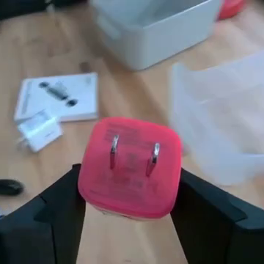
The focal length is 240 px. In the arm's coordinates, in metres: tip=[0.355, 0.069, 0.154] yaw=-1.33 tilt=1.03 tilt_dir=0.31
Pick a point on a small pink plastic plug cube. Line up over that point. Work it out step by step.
Small pink plastic plug cube: at (130, 168)
Where the gripper would land: (129, 173)
Offset right in the picture ~ 0.001 m
Offset up in the picture ~ -0.013 m, ignoring height (the point only appears above the landing spot because of the viewpoint)
Picture right, in the arm's axes = (cos(yaw), sin(yaw)) = (cos(-1.33), sin(-1.33)) = (0.238, -0.971)
Picture up, in the arm's axes = (-sin(yaw), cos(yaw)) = (0.971, 0.238)
Move = offset right * picture right + offset up * picture up = 0.001 * (0.238, -0.971) + (-0.013) * (0.971, 0.238) = (-0.012, -0.004) m
Goal = tip + move = (0.355, 0.069) + (-0.012, -0.004) = (0.343, 0.065) m
Distance to move = sqrt((-0.012)**2 + (-0.004)**2) = 0.013 m
Lined up to begin with (within 0.02 m)? 0.013 < 0.02, so yes
